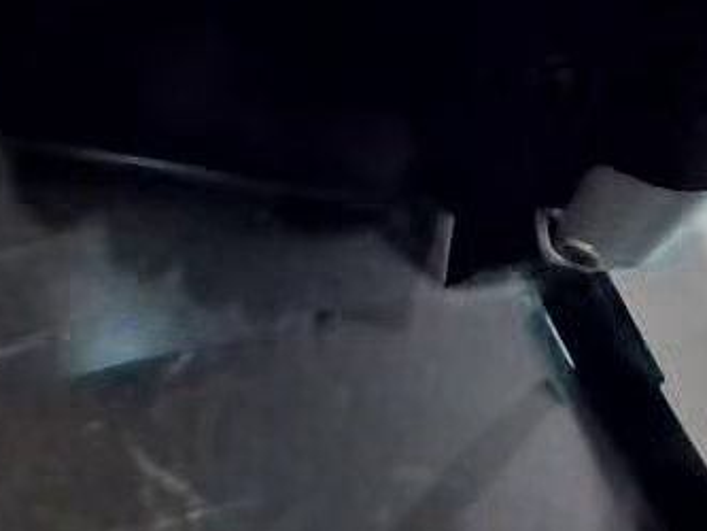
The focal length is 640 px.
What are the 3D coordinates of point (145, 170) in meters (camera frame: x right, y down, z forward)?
(-0.026, -0.012, 0.078)

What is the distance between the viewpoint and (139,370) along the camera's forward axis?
0.249 feet

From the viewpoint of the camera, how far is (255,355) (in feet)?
0.286

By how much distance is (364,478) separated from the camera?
3.87 inches

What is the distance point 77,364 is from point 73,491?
0.013 metres

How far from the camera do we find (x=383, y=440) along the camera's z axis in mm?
102

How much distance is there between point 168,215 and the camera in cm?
8.0

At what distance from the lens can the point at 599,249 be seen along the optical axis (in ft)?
0.289

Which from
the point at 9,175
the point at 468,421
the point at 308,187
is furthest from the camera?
the point at 468,421

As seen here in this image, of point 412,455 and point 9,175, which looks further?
point 412,455

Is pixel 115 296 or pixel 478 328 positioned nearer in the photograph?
pixel 115 296

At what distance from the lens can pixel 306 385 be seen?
93 mm

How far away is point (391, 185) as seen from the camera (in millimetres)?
102

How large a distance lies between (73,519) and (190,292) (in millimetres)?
27

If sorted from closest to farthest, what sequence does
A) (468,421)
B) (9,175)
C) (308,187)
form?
(9,175)
(308,187)
(468,421)

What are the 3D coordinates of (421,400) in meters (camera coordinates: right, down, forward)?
(0.011, 0.022, 0.110)

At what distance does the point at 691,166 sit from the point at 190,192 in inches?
2.37

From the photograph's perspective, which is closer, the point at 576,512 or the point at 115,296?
the point at 115,296

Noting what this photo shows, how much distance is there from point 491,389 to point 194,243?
7.0 centimetres

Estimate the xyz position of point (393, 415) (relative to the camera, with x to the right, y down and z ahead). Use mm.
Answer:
(6, 23, 105)

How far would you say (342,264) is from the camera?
0.326 ft

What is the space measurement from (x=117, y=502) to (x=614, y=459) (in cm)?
12.0
